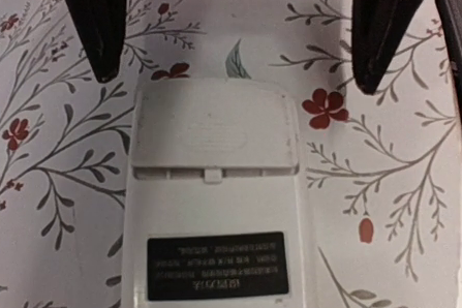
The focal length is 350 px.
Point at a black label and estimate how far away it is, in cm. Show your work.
Position in the image: (222, 267)
Edge pixels: (147, 270), (286, 263)
Size in the image = √((286 - 147)² + (270 - 263)²) = 139 px
Actual size ≈ 3.6 cm
Distance from the camera = focal length × actual size / size in the image = 350 × 3.6 / 139 = 9.1 cm
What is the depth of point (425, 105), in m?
0.128
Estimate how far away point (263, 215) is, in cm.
9.5
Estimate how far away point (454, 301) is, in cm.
9.6
